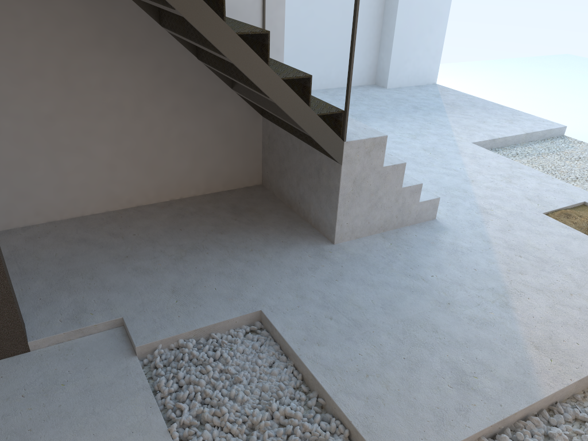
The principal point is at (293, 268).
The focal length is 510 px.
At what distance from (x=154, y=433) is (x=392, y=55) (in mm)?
6620

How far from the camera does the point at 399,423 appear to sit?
222 cm

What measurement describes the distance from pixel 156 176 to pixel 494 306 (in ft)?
8.40

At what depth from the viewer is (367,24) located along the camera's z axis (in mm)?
7150

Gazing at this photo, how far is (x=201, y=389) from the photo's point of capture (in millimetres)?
2412

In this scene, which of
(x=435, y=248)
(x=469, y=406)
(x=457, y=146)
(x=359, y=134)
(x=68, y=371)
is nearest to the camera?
(x=469, y=406)

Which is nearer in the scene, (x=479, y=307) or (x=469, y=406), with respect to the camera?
(x=469, y=406)

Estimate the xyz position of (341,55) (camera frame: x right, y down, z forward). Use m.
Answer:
(0.67, -3.01, 7.19)

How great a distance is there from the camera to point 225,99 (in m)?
3.82

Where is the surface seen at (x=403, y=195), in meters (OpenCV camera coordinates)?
(0.78, -0.52, 3.62)

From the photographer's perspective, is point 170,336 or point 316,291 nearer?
point 170,336

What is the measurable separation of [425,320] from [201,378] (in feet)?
4.17

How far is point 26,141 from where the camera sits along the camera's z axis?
3.30 metres

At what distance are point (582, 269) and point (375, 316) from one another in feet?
5.16

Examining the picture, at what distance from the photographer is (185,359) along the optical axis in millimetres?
2566

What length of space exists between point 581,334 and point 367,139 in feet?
5.52

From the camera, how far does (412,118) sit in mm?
6243

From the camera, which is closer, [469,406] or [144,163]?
[469,406]

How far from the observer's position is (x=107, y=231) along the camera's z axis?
3.55 m

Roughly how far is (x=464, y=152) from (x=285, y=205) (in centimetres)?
232

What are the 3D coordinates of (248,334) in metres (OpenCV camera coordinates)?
(-0.25, 0.36, 2.79)

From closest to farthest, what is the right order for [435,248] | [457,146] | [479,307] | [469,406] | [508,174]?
[469,406] < [479,307] < [435,248] < [508,174] < [457,146]

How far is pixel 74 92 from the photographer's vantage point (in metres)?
3.30
